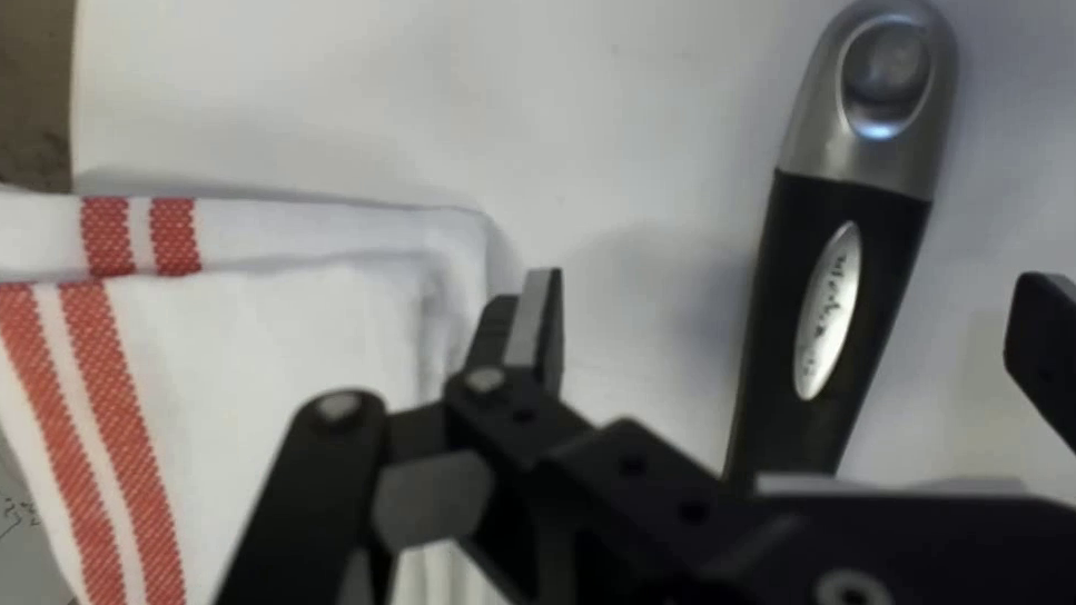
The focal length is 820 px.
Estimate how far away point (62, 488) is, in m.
0.189
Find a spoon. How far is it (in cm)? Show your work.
Position in the image: (856, 217)
Edge pixels: (764, 227), (915, 261)
Span in the image = sqrt((915 - 764)**2 + (261 - 227)**2) = 155 px
Physical span ~ 3.0 cm
Depth = focal length * physical span / span in the image = 820 * 3.0 / 155 = 15.9 cm
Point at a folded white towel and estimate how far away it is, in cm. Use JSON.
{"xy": [283, 359], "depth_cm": 17.7}
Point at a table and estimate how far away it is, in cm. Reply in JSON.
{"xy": [362, 26], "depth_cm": 17.7}
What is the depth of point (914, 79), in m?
0.146
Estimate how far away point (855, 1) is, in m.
0.152
